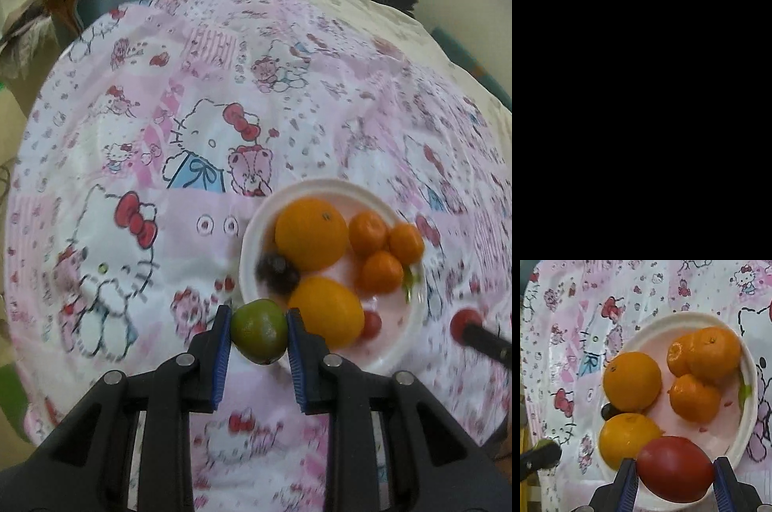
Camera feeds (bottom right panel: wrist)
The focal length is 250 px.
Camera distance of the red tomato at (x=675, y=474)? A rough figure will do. It's roughly 11 cm from the lens.
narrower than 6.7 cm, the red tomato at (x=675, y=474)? yes
